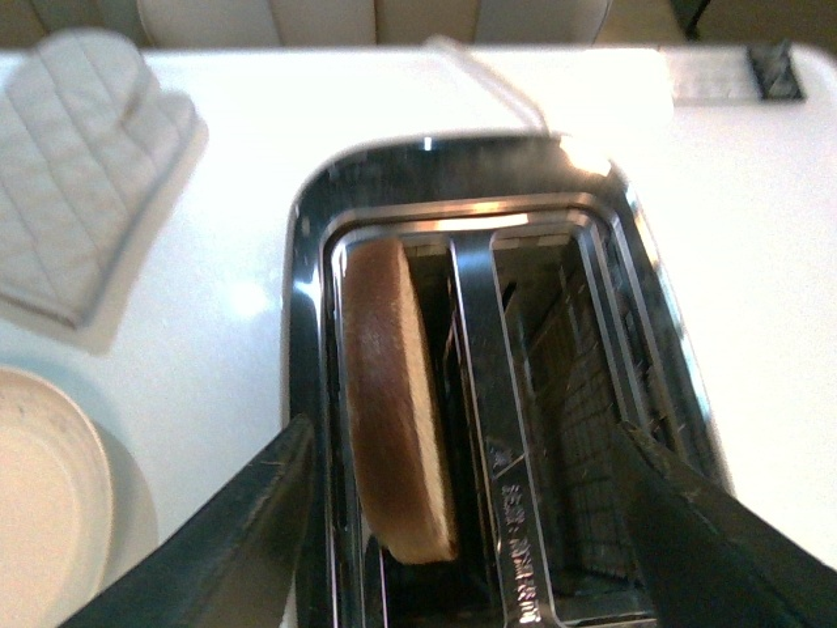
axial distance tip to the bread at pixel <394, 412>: 3 cm
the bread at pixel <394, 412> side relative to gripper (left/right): left
